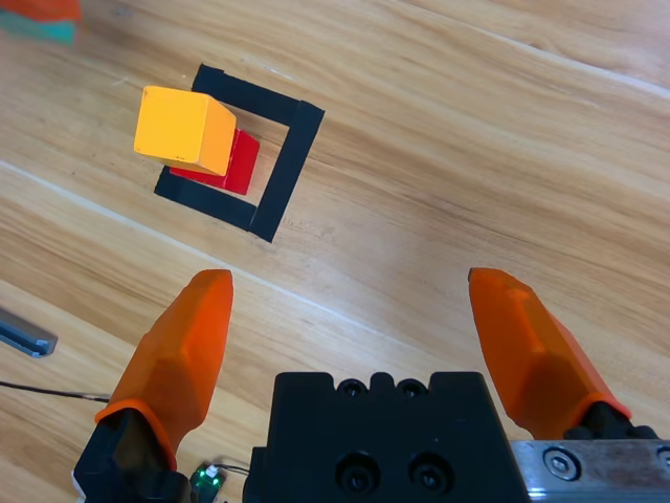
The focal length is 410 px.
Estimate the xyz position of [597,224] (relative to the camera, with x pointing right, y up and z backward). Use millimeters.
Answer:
(173, 23, -268)

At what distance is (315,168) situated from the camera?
11.61 inches

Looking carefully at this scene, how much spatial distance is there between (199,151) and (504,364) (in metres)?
0.18

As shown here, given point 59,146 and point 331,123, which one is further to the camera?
point 59,146

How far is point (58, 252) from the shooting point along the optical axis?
330 mm

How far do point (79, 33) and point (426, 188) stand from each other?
11.63 inches

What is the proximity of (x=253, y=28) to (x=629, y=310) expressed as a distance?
0.33m

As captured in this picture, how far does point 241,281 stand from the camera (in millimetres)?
308

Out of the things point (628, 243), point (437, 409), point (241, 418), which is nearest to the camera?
point (437, 409)

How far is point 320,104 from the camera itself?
0.29 metres

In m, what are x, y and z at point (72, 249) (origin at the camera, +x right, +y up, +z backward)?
(-0.211, 0.008, -0.328)

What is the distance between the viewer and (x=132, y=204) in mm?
318

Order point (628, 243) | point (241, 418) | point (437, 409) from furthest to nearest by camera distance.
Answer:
point (241, 418) > point (628, 243) > point (437, 409)

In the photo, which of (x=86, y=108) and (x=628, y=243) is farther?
(x=86, y=108)

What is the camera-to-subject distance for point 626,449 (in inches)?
2.90

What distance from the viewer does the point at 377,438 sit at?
7.0cm

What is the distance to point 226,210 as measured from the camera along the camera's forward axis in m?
0.31

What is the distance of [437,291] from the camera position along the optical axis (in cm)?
28.6

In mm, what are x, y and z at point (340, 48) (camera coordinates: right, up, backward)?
(4, 149, -288)

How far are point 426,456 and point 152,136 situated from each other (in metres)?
0.22

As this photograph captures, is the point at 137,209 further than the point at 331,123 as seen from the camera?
Yes

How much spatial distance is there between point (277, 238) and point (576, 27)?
0.799ft

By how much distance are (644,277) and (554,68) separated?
0.489 ft
